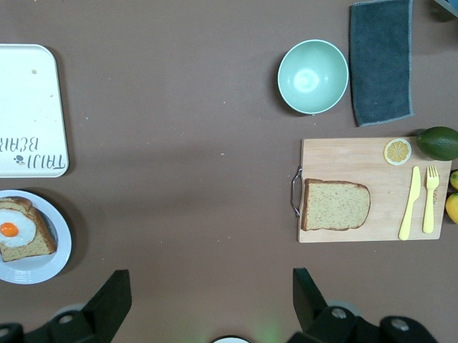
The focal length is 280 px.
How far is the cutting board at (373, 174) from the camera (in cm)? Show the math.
Physical size ≈ 23.7 cm
Edge pixels: (373, 138), (375, 240)
Size in the image = √((375 − 373)² + (240 − 138)²) = 102 px
Depth = focal length × physical size ÷ size in the image = 280 × 23.7 ÷ 102 = 65.1 cm
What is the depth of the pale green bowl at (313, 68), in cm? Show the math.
Physical size ≈ 13.4 cm
Edge pixels: (313, 39), (313, 113)
Size in the image = 113 − 39 = 74 px
Depth = focal length × physical size ÷ size in the image = 280 × 13.4 ÷ 74 = 50.7 cm
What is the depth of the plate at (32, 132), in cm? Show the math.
Physical size ≈ 27.3 cm
Edge pixels: (34, 44), (34, 176)
Size in the image = 176 − 44 = 132 px
Depth = focal length × physical size ÷ size in the image = 280 × 27.3 ÷ 132 = 57.9 cm
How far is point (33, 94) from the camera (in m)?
0.56
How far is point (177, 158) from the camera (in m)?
0.60
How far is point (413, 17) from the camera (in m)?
0.55
